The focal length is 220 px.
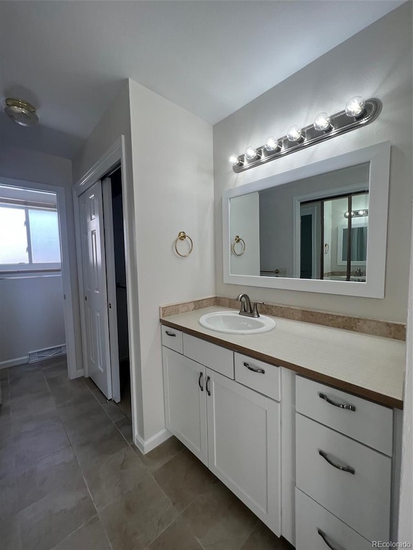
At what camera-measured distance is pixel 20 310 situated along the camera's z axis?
2854 mm

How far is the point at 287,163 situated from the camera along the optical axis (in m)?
1.41

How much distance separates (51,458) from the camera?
1.47m

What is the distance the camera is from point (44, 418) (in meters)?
1.86

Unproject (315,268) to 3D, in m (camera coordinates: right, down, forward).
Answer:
(0.67, -0.04, 1.33)

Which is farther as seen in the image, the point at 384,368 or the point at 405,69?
the point at 405,69

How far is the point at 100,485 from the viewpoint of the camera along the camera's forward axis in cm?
128

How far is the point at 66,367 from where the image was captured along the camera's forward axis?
274 centimetres

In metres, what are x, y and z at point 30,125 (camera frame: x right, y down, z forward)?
(-1.31, -1.11, 1.61)

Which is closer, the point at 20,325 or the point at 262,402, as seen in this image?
the point at 262,402

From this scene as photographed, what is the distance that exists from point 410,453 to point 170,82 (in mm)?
1974

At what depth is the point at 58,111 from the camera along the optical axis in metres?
1.62

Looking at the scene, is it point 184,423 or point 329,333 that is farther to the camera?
point 184,423

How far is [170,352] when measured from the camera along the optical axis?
1488 millimetres

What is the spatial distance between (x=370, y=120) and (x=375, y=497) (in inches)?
60.4

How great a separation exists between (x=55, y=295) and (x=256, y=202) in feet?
10.2

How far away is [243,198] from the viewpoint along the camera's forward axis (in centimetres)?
168

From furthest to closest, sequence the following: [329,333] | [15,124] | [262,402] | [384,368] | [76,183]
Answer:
[76,183] > [15,124] > [329,333] > [262,402] > [384,368]

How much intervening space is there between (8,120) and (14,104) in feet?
1.18

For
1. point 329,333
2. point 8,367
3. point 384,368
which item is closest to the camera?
point 384,368

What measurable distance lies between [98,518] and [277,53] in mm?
2649

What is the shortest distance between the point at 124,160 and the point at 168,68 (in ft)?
1.91

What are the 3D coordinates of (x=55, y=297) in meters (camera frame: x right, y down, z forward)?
(-2.19, 0.33, 3.15)
